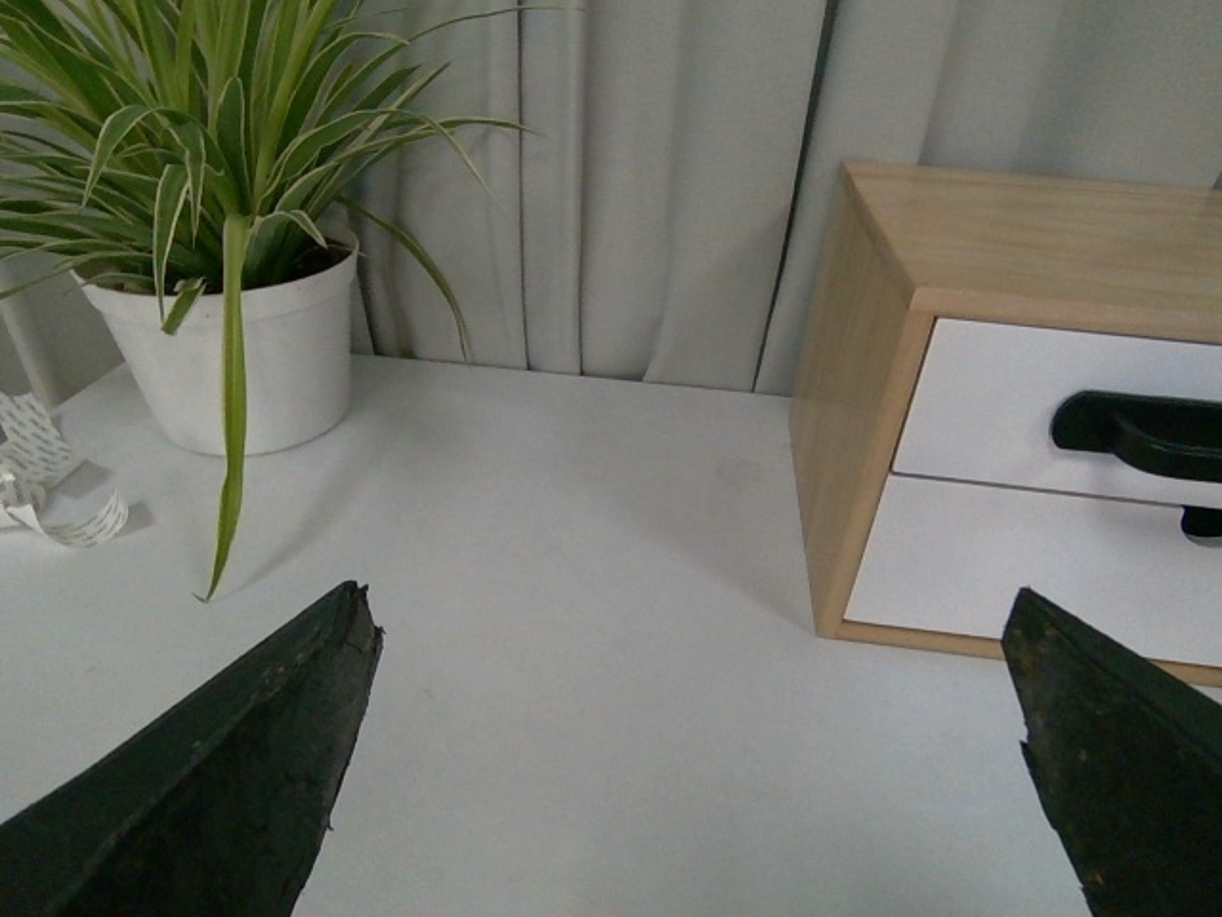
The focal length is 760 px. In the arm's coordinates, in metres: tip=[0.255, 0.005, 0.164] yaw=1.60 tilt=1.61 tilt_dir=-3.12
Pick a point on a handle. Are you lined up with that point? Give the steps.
Handle: at (1146, 430)
Where the gripper would land if it went straight down: below the picture
Offset right in the picture ≈ 0.220 m
Offset up in the picture ≈ 0.209 m
Picture right, in the arm's axes = (cos(yaw), sin(yaw)) = (cos(1.60), sin(1.60)) = (-0.029, 1.000)
Picture up, in the arm's axes = (-sin(yaw), cos(yaw)) = (-1.000, -0.029)
Move = offset right × picture right + offset up × picture up = 0.220 × (-0.029, 1.000) + 0.209 × (-1.000, -0.029) = (-0.215, 0.214) m
Target = tip + move = (0.255, 0.005) + (-0.215, 0.214) = (0.040, 0.219) m
Distance to move = √((-0.215)² + 0.214²) = 0.303 m
Lined up (within 0.02 m)? 0.303 ≥ 0.02, so no
